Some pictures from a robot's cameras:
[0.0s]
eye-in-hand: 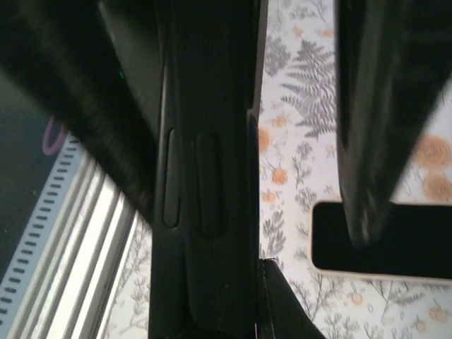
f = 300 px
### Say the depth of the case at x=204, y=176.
Somewhere near 5.0 cm.

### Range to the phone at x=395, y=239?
Approximately 27.5 cm.

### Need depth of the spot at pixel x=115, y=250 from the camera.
Depth: 36.1 cm.

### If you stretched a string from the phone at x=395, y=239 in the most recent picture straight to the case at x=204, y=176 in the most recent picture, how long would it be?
About 28.6 cm, straight-line.

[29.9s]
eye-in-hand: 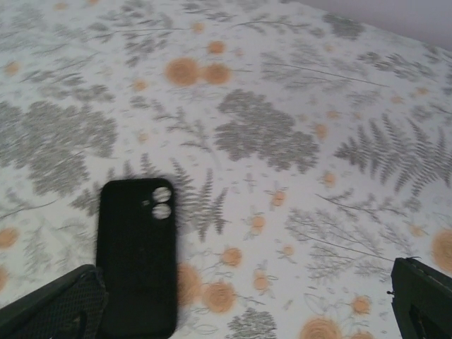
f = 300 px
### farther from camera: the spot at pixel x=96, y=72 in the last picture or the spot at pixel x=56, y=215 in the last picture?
The spot at pixel x=96, y=72 in the last picture is deeper.

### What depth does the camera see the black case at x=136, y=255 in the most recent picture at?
Approximately 29.9 cm.

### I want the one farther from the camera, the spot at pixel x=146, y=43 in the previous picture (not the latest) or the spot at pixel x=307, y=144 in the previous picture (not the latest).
The spot at pixel x=307, y=144 in the previous picture (not the latest) is deeper.

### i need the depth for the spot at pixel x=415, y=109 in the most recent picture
It's about 36.4 cm away.

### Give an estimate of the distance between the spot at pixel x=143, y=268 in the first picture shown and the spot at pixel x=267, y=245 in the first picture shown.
Around 14.1 cm.

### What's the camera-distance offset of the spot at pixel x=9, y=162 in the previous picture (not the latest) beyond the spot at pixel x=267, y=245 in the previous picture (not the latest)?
Close to 14.2 cm.

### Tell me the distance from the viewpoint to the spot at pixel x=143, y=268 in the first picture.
It's 34.3 cm away.

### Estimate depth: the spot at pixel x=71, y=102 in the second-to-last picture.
Somewhere near 4.6 cm.

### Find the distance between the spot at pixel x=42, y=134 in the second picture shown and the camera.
Somewhere near 33.8 cm.

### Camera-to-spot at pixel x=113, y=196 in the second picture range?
Close to 31.6 cm.

